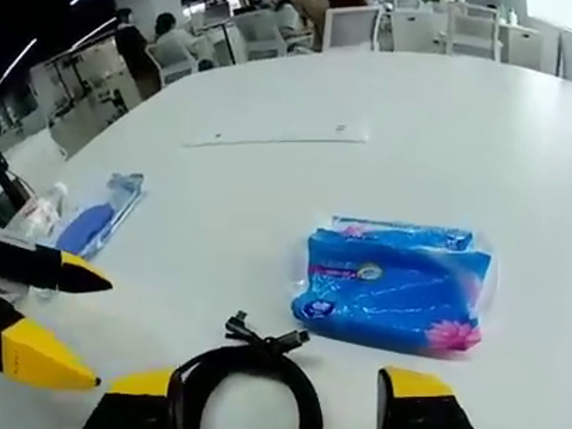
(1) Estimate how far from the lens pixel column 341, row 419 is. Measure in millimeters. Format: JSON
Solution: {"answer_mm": 140}
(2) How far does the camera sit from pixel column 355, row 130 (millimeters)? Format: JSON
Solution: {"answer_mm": 393}
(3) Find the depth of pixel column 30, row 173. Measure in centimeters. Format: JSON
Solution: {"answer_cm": 143.2}
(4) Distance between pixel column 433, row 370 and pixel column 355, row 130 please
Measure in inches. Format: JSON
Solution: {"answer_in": 12.7}
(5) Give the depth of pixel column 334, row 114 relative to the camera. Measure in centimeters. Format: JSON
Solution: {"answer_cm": 44.3}
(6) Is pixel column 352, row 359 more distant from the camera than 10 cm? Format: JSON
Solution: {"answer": true}
